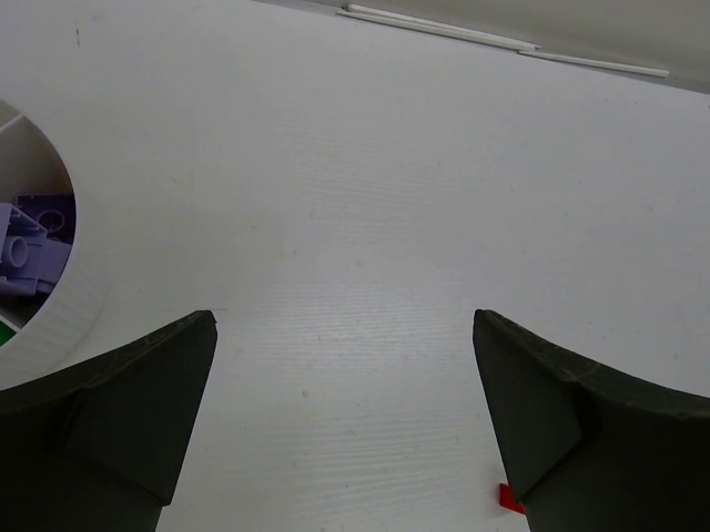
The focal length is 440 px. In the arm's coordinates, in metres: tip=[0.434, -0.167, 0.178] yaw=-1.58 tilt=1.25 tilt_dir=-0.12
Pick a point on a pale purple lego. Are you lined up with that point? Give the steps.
Pale purple lego: at (23, 237)
Spot straight below the gripper: (278, 373)
Error right in the image ≈ -0.127 m
Error up in the image ≈ 0.046 m
Image right, in the arm's axes = (cos(yaw), sin(yaw)) = (cos(-1.58), sin(-1.58)) = (-0.009, -1.000)
Image up, in the arm's axes = (-sin(yaw), cos(yaw)) = (1.000, -0.009)
Move = error right · image right + error up · image up = -0.127 · (-0.009, -1.000) + 0.046 · (1.000, -0.009) = (0.047, 0.127) m
Goal = tip + move = (0.434, -0.167) + (0.047, 0.127) = (0.481, -0.040) m
Distance to move = √(0.047² + 0.127²) = 0.135 m
Lined up (within 0.02 m)? 0.135 ≥ 0.02, so no
